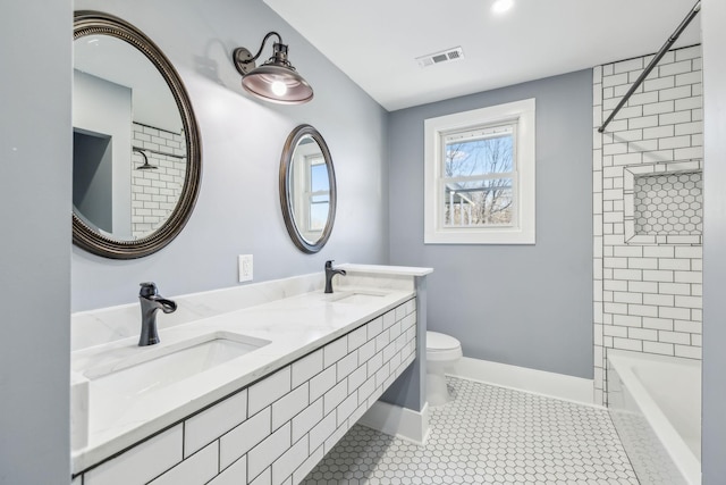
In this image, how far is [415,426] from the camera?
1878mm

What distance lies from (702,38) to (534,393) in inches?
97.6

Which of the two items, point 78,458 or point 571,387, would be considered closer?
point 78,458

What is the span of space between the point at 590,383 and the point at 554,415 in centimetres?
41

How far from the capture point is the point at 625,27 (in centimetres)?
189

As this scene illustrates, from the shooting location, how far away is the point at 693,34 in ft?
6.41

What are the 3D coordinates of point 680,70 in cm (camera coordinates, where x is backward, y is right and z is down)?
(-209, 210, -114)

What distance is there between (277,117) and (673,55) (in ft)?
8.63

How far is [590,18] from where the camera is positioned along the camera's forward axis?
181 cm

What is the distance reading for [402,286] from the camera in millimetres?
1884

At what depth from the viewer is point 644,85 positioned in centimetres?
217

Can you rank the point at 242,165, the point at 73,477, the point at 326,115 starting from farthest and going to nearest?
the point at 326,115 > the point at 242,165 > the point at 73,477

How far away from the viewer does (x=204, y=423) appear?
0.67 m

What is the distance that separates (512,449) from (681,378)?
46.5 inches

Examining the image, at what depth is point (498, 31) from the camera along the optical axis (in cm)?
191

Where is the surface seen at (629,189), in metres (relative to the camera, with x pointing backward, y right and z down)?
(-2.23, 1.88, -0.38)

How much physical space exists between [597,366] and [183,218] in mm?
2826

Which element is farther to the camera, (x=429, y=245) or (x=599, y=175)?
(x=429, y=245)

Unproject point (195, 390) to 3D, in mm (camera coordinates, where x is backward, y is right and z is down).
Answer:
(-675, -358, 316)

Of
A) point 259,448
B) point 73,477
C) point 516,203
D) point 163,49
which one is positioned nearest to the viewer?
point 73,477

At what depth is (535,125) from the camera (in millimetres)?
2488

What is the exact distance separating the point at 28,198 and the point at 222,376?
502 mm

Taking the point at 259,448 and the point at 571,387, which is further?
the point at 571,387
